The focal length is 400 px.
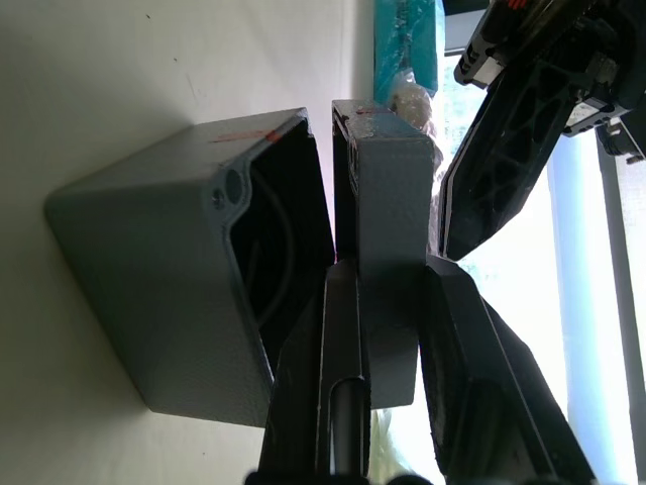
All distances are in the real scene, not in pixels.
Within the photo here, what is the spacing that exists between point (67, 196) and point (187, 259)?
0.100 feet

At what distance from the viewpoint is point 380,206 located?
0.082 m

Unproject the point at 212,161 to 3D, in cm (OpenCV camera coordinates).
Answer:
(-2.3, -1.7, 8.3)

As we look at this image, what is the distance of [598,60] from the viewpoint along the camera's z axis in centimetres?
13.1

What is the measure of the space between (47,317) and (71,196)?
2.7 cm

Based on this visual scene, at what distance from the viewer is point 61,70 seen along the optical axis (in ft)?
0.302

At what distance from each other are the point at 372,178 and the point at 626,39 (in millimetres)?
115

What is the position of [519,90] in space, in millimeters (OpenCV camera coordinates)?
(67, -50, 131)

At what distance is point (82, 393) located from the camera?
0.093 m

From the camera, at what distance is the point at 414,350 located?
0.320ft

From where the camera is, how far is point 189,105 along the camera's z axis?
14.0cm

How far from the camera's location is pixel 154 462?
116 mm

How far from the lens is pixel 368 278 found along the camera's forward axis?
0.088m

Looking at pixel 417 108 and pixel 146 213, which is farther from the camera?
pixel 417 108

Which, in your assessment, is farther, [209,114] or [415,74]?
[415,74]

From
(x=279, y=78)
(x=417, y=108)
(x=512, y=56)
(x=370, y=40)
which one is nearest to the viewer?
(x=512, y=56)

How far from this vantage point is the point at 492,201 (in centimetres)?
13.4

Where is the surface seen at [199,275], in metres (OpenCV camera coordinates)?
(-0.026, 0.007, 0.082)

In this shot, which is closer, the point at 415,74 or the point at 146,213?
the point at 146,213

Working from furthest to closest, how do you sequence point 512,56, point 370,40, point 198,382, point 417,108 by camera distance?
point 370,40 > point 417,108 > point 512,56 > point 198,382

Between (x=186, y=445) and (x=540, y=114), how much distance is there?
16.3cm

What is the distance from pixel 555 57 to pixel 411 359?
11.2cm

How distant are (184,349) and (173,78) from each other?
8.9 cm
